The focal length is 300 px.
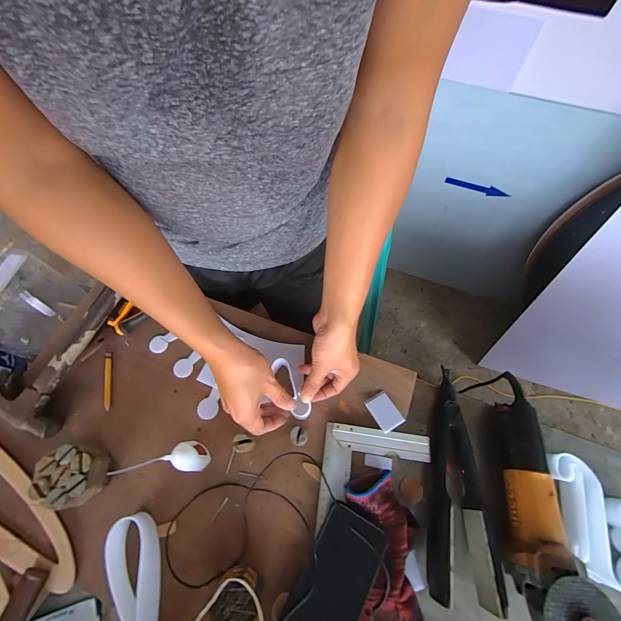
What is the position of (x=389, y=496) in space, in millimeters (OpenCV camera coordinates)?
(108, 255, 408)

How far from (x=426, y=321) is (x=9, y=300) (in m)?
1.35

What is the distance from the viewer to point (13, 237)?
4.831ft

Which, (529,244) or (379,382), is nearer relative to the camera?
(379,382)

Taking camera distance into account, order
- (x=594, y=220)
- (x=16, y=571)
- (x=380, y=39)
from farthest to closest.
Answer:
(x=594, y=220) → (x=16, y=571) → (x=380, y=39)

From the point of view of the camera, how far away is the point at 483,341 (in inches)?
49.44

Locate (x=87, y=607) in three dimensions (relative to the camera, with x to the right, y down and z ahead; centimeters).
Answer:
(-28.2, 37.6, 37.7)

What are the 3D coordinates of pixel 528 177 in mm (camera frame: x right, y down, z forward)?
(781, -475, 1066)

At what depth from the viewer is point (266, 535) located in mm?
398

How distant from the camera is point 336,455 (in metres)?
0.43

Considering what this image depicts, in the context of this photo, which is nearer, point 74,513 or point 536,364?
point 74,513

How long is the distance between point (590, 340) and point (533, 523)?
1.30 m

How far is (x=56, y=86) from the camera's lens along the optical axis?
19.8cm

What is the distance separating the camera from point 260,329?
20.42 inches

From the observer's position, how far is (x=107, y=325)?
1.651 feet

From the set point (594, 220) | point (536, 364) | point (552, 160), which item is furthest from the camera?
point (536, 364)

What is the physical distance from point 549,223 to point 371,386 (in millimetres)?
988

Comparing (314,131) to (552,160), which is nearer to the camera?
(314,131)

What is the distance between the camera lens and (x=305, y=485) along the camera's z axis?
42.6cm

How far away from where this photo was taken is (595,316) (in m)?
1.25

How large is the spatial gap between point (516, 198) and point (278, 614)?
1346mm

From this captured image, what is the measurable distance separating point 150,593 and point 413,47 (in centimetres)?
61.9

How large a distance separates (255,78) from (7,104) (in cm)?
17.3
